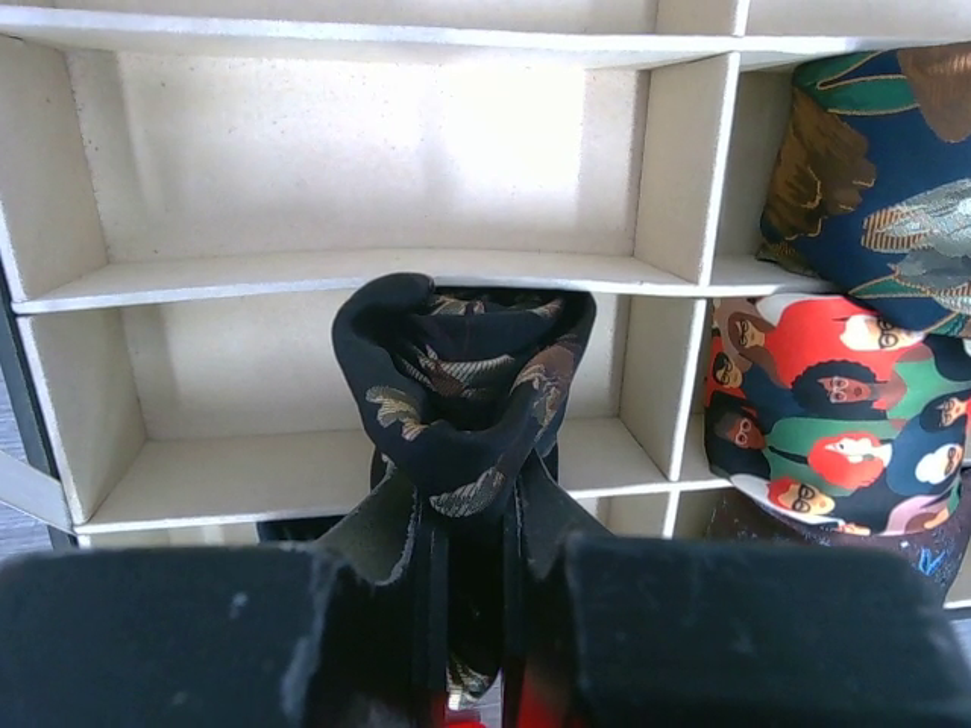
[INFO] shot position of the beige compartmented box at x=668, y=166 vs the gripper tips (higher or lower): higher
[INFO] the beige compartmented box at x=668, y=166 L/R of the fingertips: right
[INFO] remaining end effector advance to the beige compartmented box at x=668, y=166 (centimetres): 6.8
